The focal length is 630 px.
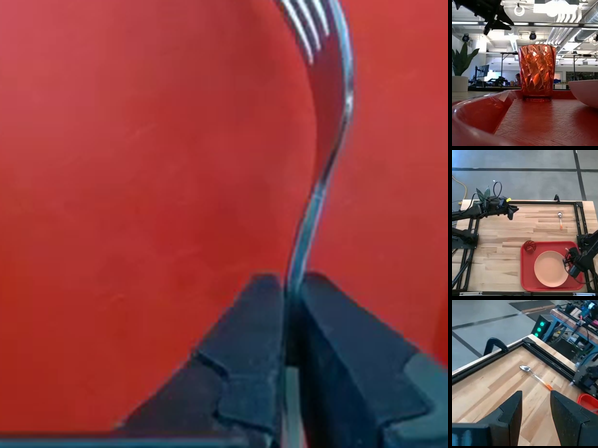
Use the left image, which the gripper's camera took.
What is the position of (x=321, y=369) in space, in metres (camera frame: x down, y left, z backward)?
(0.018, -0.012, -0.080)

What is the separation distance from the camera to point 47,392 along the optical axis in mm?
129

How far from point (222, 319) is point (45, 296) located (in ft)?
0.18

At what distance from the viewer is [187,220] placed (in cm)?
12.8

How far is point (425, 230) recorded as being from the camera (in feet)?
0.44

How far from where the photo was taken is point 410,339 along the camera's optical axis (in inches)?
5.39

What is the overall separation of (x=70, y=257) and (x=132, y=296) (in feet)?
0.05

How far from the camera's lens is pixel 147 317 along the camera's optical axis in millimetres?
129

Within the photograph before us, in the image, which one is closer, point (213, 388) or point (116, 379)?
point (213, 388)

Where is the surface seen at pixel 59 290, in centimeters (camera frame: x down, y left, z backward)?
(1.3, 3.3, -12.6)

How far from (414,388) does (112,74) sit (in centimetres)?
8.4

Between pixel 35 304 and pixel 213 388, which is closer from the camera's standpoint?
pixel 213 388

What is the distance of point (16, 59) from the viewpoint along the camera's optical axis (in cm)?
12.0

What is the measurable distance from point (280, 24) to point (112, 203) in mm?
50

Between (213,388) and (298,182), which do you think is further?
(298,182)

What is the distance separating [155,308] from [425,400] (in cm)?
7.3

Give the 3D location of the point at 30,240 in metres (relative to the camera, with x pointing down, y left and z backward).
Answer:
(0.003, 0.038, -0.124)

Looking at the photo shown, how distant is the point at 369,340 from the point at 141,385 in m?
0.07

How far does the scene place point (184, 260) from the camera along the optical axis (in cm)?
12.9

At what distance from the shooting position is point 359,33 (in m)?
0.13

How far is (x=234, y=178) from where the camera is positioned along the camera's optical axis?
128mm
